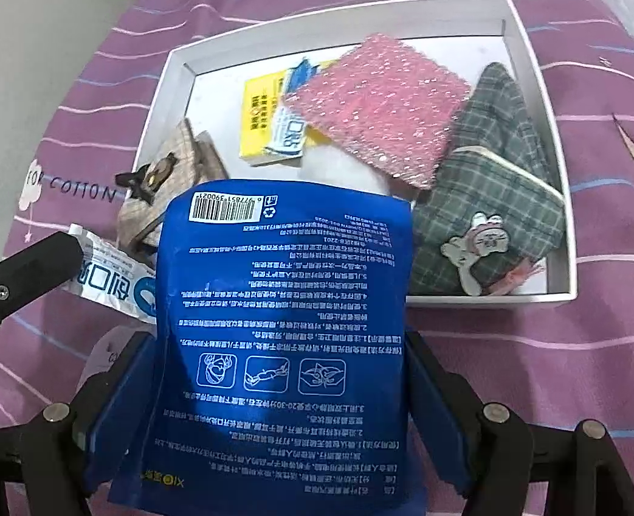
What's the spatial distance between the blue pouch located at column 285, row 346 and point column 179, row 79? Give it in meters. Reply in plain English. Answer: distance from the blue pouch located at column 285, row 346 to point column 179, row 79 is roughly 0.263 meters
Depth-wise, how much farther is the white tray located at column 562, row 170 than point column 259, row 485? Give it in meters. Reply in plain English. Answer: The difference in camera distance, the white tray located at column 562, row 170 minus point column 259, row 485, is 0.059 meters.
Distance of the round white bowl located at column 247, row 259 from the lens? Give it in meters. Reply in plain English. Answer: I can't answer that: there isn't a round white bowl in the photo.
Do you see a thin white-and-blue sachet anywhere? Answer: yes
